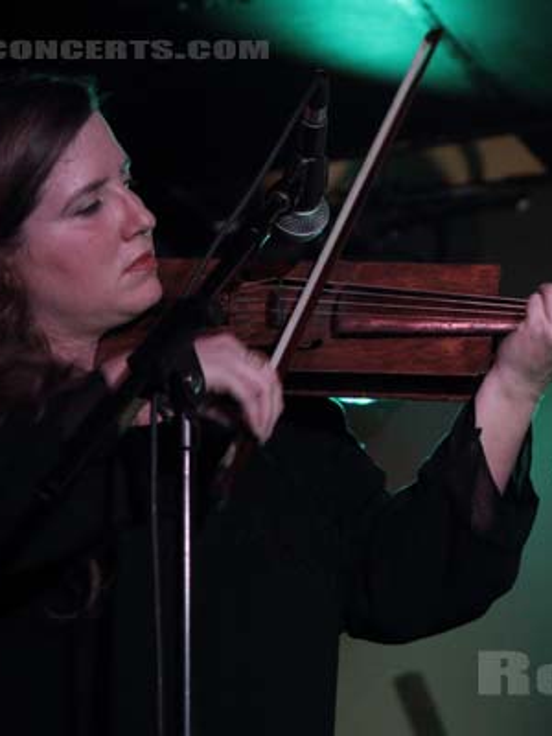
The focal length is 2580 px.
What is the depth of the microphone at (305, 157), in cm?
272.9
